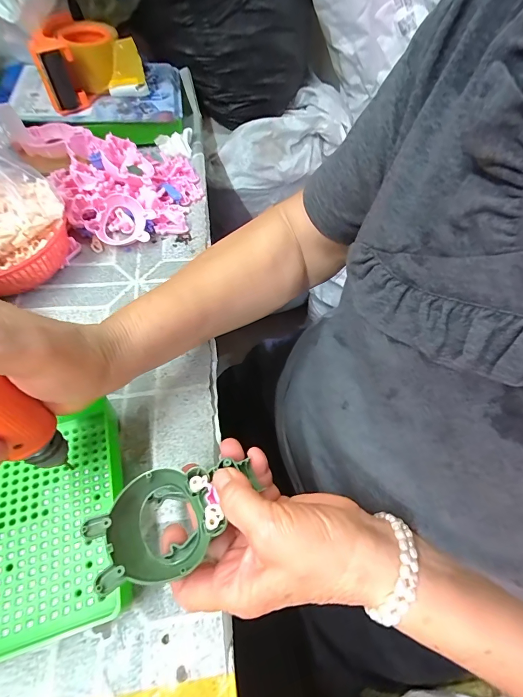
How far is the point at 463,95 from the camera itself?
18.0 cm

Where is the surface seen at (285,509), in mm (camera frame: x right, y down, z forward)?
(14, 91, 199)

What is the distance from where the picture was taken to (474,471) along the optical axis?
186mm

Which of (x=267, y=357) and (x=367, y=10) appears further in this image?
(x=367, y=10)

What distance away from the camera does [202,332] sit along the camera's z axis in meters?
0.28

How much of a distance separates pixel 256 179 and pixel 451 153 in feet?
1.65

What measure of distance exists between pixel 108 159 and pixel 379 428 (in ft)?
1.40

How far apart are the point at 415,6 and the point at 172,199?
58.1cm

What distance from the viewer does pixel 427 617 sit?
0.18m

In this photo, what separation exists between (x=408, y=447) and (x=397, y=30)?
2.544 ft

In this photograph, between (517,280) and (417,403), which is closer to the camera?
(517,280)

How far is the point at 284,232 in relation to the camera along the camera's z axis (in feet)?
1.01

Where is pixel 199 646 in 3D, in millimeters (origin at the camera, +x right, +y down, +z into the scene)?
(-39, 191, 229)

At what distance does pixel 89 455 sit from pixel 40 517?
0.05 meters

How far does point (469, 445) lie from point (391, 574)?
8.2 centimetres

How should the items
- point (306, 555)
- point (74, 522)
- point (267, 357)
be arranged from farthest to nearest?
1. point (267, 357)
2. point (74, 522)
3. point (306, 555)

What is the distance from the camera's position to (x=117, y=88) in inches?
19.10

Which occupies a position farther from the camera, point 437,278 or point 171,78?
point 171,78

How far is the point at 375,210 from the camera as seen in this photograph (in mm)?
235

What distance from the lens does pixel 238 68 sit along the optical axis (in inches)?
21.75

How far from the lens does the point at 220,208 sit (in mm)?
654

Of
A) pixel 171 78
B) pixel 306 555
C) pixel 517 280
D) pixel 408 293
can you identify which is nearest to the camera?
pixel 517 280

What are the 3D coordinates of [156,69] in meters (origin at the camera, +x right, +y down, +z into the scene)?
(-0.164, -0.438, 0.545)
